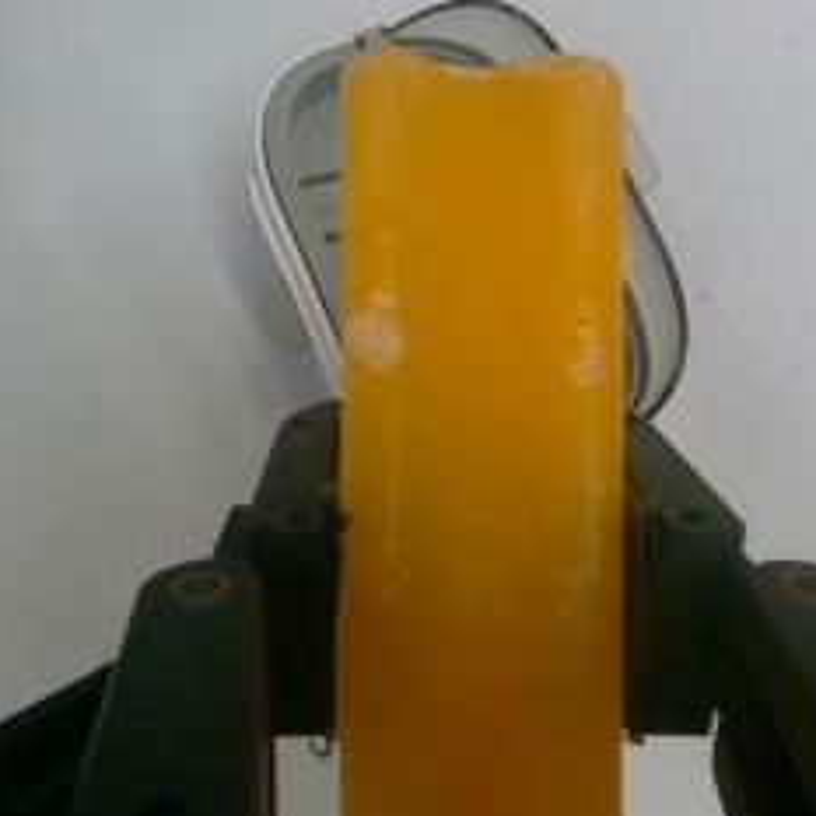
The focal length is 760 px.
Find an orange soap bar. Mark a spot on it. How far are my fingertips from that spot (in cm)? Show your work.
Where the fingertips would meet: pixel (454, 464), depth ≈ 11.2 cm
Orange soap bar: pixel (481, 446), depth ≈ 8.1 cm
Ahead = object depth - fingertip depth = 8.1 - 11.2 = -3.1 cm
Right of the fingertips ≈ 0.0 cm
Down from the fingertips ≈ -0.4 cm
Straight-line distance = √(ahead² + right² + down²) = √((-3.1)² + 0.0² + (-0.4)²) = 3.1 cm
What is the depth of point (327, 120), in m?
0.20
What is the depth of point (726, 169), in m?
0.25
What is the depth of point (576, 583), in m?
0.08
